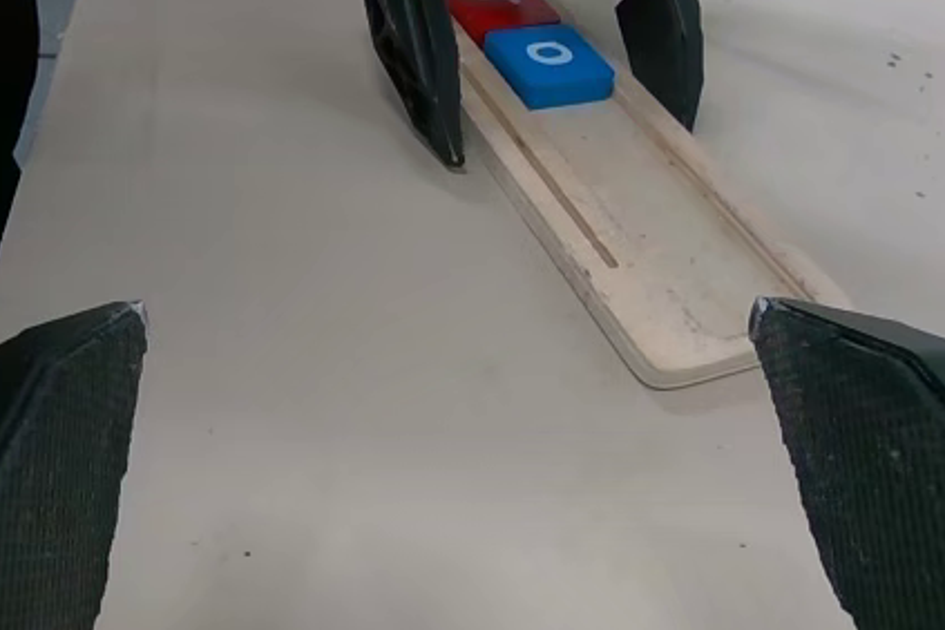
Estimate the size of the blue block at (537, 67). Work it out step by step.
Real size ≈ 3.2 cm
Endpoints: (500, 73), (602, 58)
Size in the image = √((602 - 500)² + (73 - 58)²) = 103 px
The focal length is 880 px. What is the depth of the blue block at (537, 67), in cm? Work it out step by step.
Distance = focal length · real size / size in the image = 880 · 3.2 / 103 = 27.3 cm
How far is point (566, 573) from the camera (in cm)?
15.0
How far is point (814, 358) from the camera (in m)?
0.088
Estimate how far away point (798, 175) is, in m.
0.247
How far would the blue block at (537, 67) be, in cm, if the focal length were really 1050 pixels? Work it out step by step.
Distance = focal length · real size / size in the image = 1050 · 3.2 / 103 = 32.6 cm
